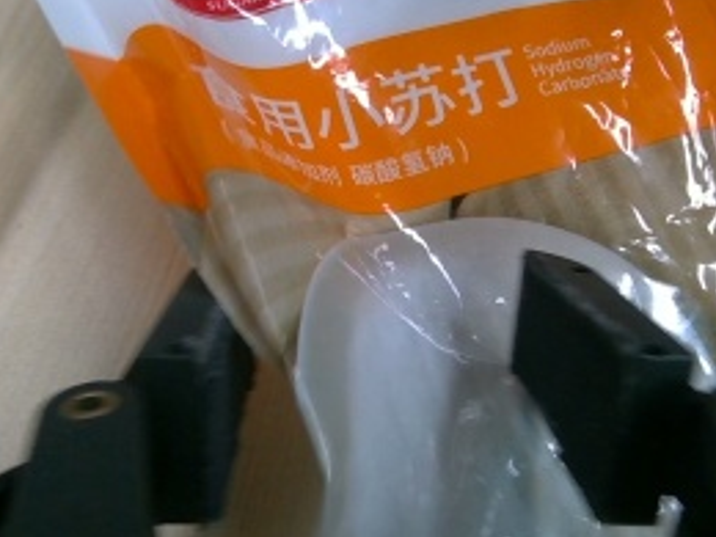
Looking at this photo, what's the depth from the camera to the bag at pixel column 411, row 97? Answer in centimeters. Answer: ~10.3 centimeters.
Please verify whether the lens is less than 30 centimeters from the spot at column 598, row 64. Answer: Yes.
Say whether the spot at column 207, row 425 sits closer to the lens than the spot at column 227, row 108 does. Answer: Yes.
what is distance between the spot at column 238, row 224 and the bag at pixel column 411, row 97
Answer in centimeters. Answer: ~3.9 centimeters.
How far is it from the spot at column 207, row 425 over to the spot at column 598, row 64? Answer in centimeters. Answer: ~11.3 centimeters.
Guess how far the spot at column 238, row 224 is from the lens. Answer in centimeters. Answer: ~8.7 centimeters.
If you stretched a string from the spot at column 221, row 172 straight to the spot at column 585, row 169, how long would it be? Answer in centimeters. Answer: ~6.5 centimeters.
